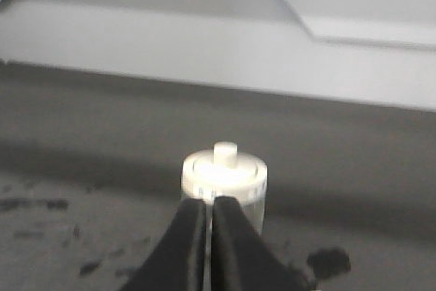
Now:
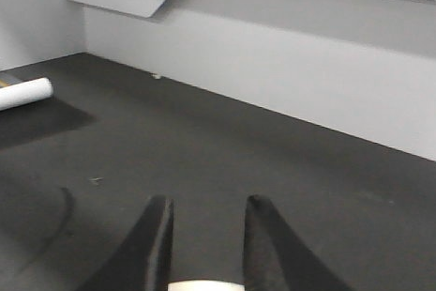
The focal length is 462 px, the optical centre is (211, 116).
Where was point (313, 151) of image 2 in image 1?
[151, 93]
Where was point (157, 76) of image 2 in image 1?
[4, 61]
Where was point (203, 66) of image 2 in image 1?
[49, 47]
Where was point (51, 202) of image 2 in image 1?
out of view
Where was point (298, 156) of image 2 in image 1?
[140, 96]
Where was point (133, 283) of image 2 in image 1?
on the gripper
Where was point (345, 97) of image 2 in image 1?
[168, 54]
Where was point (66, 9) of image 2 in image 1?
out of view
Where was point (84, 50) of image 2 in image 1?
out of view
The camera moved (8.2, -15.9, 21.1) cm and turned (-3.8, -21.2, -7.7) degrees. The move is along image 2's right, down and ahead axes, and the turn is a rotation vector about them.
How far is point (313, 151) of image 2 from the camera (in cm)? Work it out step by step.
In image 1: (151, 93)
Lens distortion: small
Corrected for the turn = (151, 93) rotated by (3.8, 21.2, 7.7) degrees = (330, 65)
Parallax in y = 65 − 151 = -86 px
Pixels from centre = 65 − 116 = -51 px
Depth = (focal length × move down − pixels from centre × move ahead) / parallax = (462 × (-15.9) − (-51) × 21.1) / (-86) = (-7345.8 − (-1076.1)) / (-86) = -6269.7 / (-86) = 72.9 cm
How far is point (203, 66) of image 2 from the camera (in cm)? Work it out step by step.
In image 1: (49, 47)
Lens distortion: small
Corrected for the turn = (49, 47) rotated by (3.8, 21.2, 7.7) degrees = (237, 11)
Parallax in y = 11 − 66 = -55 px
Pixels from centre = 11 − 116 = -105 px
Depth = (focal length × move down − pixels from centre × move ahead) / parallax = (462 × (-15.9) − (-105) × 21.1) / (-55) = (-7345.8 − (-2215.5)) / (-55) = -5130.3 / (-55) = 93.3 cm
